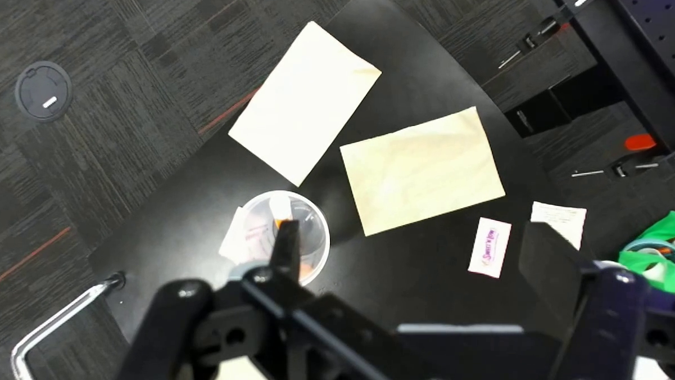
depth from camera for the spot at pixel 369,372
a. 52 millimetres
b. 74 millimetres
b. 74 millimetres
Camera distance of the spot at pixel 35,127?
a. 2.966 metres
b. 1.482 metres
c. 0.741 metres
b. 1.482 metres
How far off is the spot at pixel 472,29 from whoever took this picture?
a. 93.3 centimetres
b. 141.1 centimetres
b. 141.1 centimetres
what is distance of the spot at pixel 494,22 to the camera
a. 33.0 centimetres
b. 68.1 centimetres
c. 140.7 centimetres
c. 140.7 centimetres
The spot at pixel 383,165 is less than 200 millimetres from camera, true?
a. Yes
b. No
b. No
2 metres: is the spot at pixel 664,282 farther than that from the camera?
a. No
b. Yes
a. No
